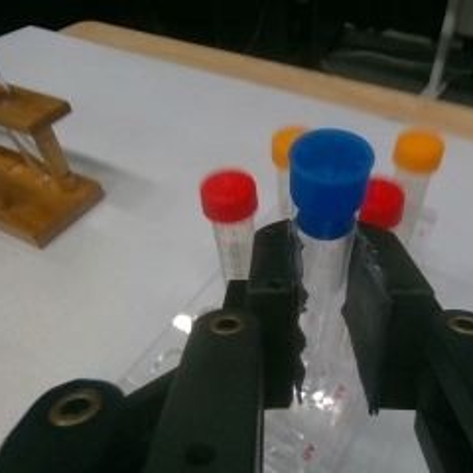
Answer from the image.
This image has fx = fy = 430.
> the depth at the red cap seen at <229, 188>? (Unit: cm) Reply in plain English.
In camera coordinates, the red cap seen at <229, 188> has a depth of 15.6 cm.
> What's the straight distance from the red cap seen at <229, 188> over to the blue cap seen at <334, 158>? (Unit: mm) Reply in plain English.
Going straight from the red cap seen at <229, 188> to the blue cap seen at <334, 158> covers 92 mm.
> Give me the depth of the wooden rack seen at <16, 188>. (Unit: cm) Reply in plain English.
The wooden rack seen at <16, 188> lies at roughly 33.7 cm from the camera.
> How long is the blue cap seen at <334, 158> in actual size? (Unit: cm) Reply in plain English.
End to end, the blue cap seen at <334, 158> spans about 1.9 cm.
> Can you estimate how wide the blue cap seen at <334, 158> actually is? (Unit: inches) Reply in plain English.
The width across the blue cap seen at <334, 158> works out to 0.5 in.
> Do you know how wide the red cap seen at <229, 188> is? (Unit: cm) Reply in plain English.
The red cap seen at <229, 188> measures 1.9 cm across.
